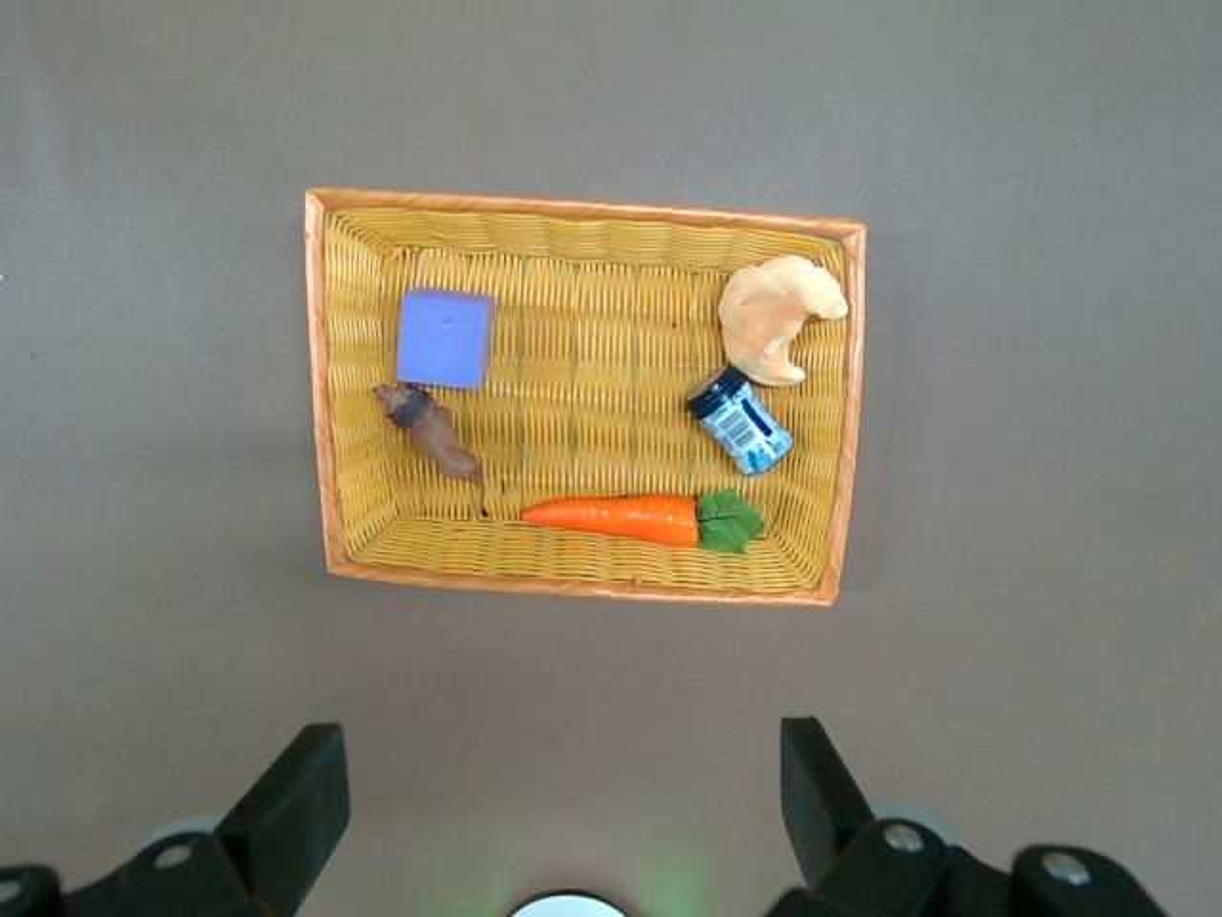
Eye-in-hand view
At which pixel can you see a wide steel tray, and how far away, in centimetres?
No wide steel tray in view
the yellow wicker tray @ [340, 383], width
Roughly 39.2 centimeters
